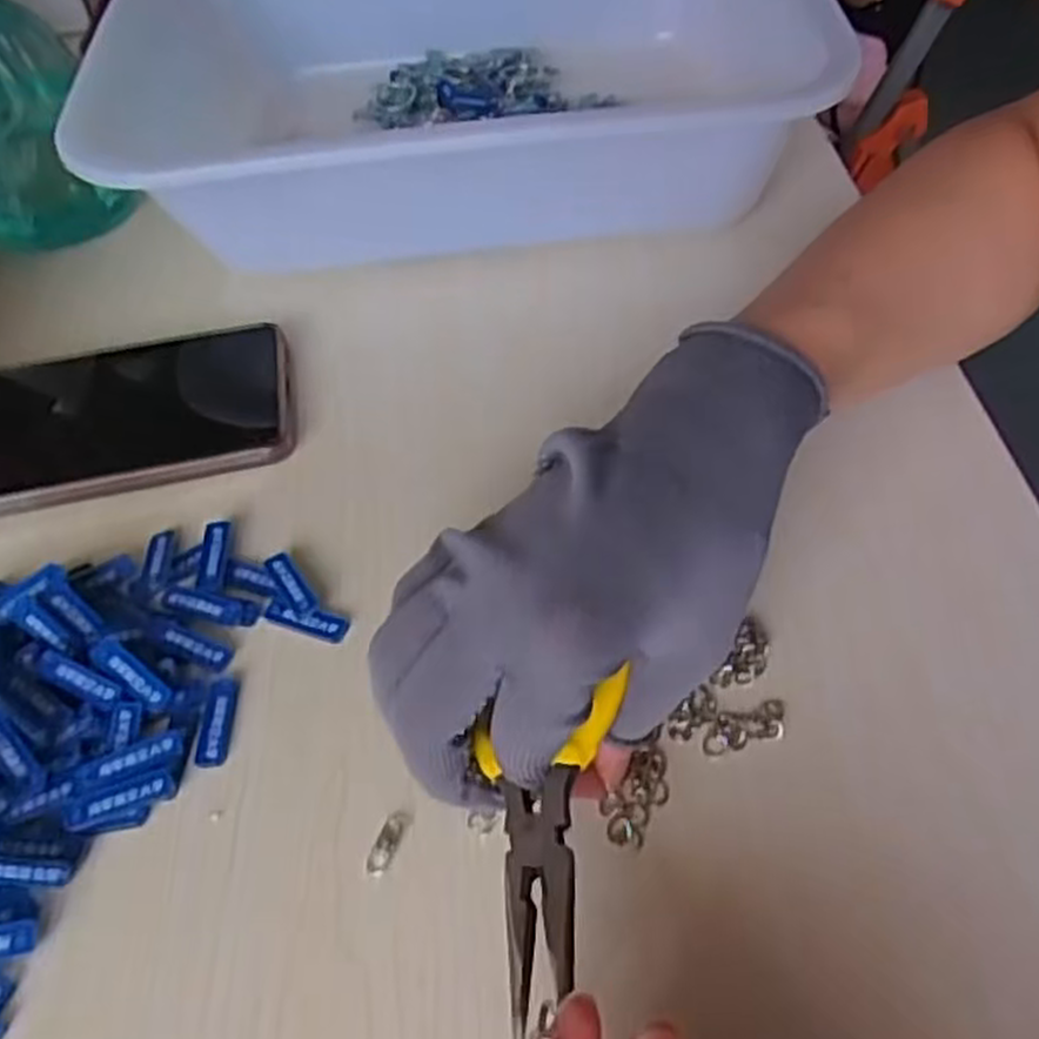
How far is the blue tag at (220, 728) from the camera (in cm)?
29.3
